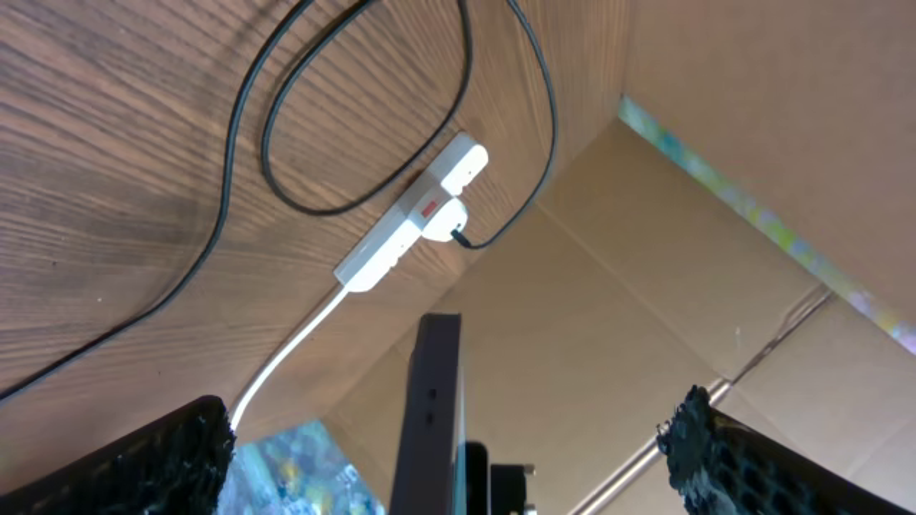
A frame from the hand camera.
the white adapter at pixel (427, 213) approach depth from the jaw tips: 0.360 meters.
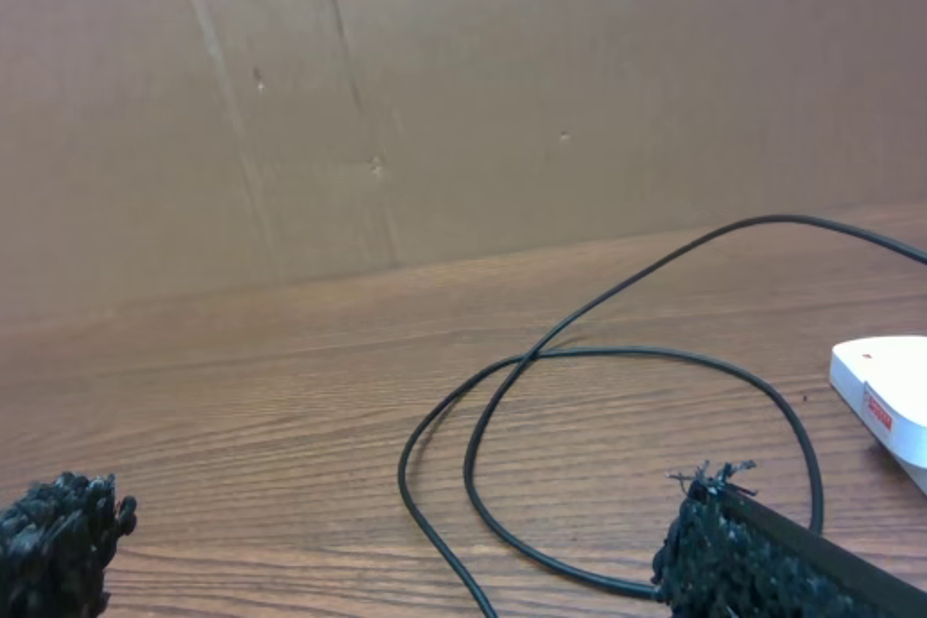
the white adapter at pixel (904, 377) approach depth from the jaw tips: 0.173 meters.
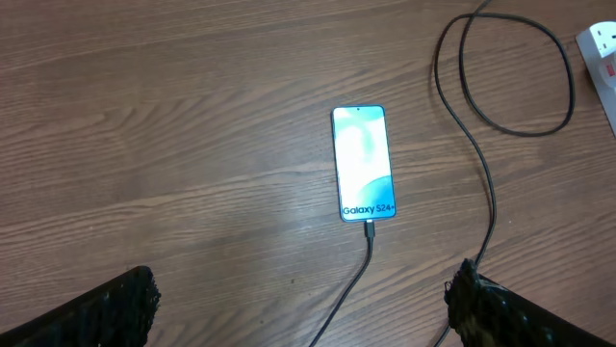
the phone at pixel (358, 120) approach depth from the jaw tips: 0.352 meters.
